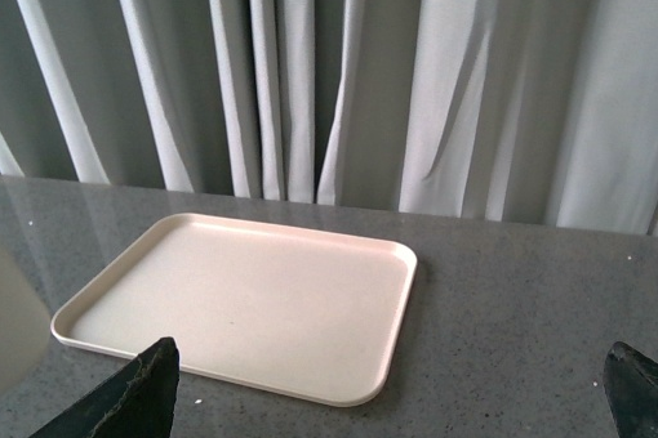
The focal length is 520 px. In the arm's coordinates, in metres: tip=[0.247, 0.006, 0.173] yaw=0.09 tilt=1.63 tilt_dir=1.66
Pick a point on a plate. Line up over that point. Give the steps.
Plate: pixel (248, 299)
Spot straight below the gripper: below the image
Gap right in the image ≈ -0.109 m
Gap up in the image ≈ 0.338 m
Image right, in the arm's axes = (cos(yaw), sin(yaw)) = (cos(0.09), sin(0.09)) = (0.996, 0.090)
Image up, in the arm's axes = (-sin(yaw), cos(yaw)) = (-0.090, 0.996)
Move = gap right × image right + gap up × image up = -0.109 × (0.996, 0.090) + 0.338 × (-0.090, 0.996) = (-0.139, 0.327) m
New position = tip + move = (0.247, 0.006) + (-0.139, 0.327) = (0.108, 0.333) m
Distance to move = √((-0.139)² + 0.327²) = 0.355 m
Lined up before moving (within 0.02 m)? 0.355 ≥ 0.02, so no
